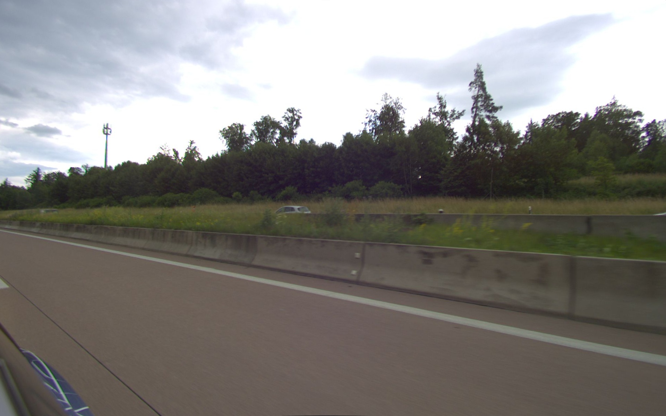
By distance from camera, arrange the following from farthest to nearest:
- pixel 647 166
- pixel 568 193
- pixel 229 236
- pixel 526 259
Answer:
pixel 647 166, pixel 568 193, pixel 229 236, pixel 526 259

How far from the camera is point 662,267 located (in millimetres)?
4160

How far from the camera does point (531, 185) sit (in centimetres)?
3677

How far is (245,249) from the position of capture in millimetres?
9568

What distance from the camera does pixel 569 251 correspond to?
214 inches

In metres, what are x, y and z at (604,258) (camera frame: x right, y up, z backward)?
(3.62, -0.66, -4.53)

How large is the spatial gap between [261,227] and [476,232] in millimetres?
5835

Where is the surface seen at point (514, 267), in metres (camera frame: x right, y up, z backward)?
(2.79, -0.87, -5.16)

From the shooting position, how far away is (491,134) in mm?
39289

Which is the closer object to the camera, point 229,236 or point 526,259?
point 526,259

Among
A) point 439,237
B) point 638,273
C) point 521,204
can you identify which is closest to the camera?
point 638,273

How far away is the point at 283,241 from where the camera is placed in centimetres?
860

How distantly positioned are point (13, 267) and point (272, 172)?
5308 centimetres

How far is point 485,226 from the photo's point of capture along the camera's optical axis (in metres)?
7.54

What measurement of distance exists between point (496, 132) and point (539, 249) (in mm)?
38996

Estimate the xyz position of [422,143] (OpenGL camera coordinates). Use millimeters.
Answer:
(12961, 8477, -47366)

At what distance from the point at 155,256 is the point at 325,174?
4572 cm

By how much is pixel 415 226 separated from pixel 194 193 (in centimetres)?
7635

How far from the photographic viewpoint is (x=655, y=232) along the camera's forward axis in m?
5.64

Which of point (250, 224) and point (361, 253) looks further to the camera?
point (250, 224)

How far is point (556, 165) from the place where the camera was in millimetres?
36561

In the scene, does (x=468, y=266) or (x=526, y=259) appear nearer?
(x=526, y=259)

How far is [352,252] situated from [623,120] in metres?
92.5
